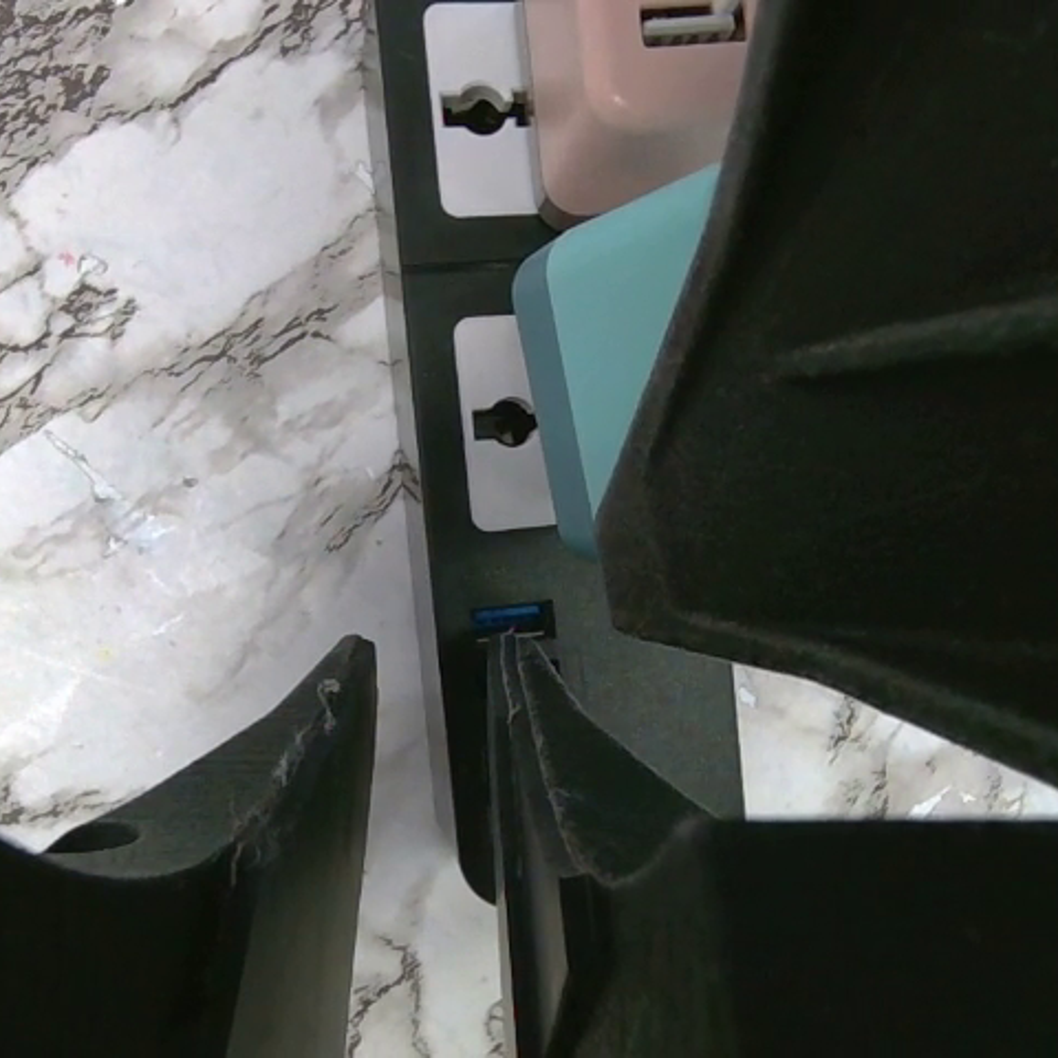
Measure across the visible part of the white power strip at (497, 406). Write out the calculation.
Actual size ≈ 3.3 cm
Edge pixels: (485, 318), (514, 527)
Size in pixels = √((514 - 485)² + (527 - 318)²) = 211 px
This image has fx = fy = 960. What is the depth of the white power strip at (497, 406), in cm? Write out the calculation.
Depth = focal length × actual size / size in pixels = 960 × 3.3 / 211 = 15.0 cm
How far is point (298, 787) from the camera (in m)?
0.087
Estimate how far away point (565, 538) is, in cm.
11.2
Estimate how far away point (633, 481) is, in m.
0.086
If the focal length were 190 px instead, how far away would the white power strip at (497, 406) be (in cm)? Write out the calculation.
Depth = focal length × actual size / size in pixels = 190 × 3.3 / 211 = 3.0 cm
